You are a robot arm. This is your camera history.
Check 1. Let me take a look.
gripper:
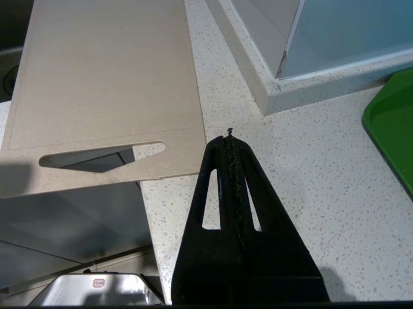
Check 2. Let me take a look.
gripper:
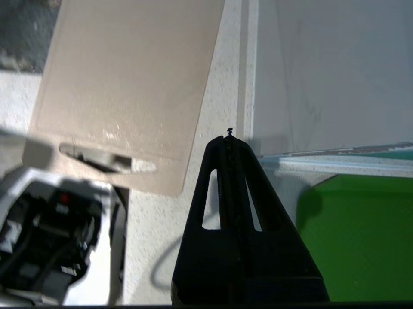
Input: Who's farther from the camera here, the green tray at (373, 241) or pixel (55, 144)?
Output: the green tray at (373, 241)
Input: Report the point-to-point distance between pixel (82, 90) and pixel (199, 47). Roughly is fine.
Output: 20 cm
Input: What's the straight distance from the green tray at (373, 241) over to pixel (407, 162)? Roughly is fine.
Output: 15 cm
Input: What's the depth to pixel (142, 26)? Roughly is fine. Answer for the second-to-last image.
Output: 43 cm
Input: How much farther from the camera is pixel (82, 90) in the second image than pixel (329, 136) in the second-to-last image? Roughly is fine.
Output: 9 cm
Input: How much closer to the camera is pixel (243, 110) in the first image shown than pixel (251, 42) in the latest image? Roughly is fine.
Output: 6 cm
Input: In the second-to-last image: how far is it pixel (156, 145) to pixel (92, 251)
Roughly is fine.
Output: 70 cm
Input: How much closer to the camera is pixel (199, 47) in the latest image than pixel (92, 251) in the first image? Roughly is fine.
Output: 42 cm
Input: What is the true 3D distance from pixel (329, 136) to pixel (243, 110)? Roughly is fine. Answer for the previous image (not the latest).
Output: 11 cm
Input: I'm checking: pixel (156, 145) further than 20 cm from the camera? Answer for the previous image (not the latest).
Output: yes
